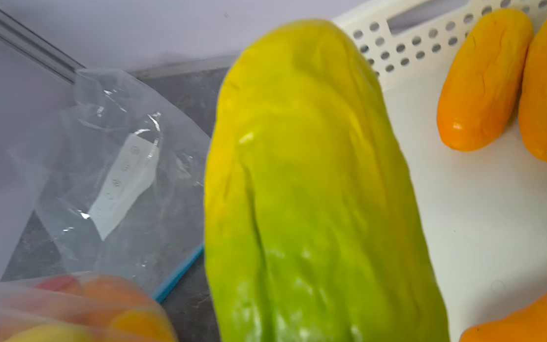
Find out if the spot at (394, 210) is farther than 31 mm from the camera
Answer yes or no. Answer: Yes.
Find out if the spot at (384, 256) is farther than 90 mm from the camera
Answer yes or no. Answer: No.
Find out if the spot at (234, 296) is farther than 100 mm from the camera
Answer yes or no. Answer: No.
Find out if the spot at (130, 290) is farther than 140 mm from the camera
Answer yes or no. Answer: Yes.
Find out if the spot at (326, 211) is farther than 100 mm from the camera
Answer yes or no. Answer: No.
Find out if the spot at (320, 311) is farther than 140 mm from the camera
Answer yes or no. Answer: No.
